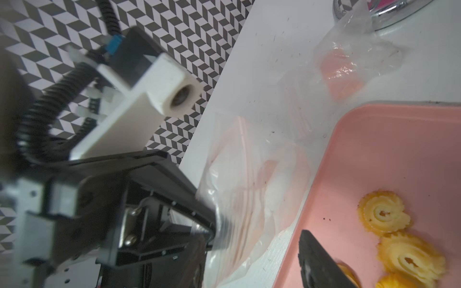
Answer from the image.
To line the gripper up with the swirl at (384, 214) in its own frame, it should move 13cm to the right and 3cm down.
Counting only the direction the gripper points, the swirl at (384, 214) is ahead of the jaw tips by 5cm.
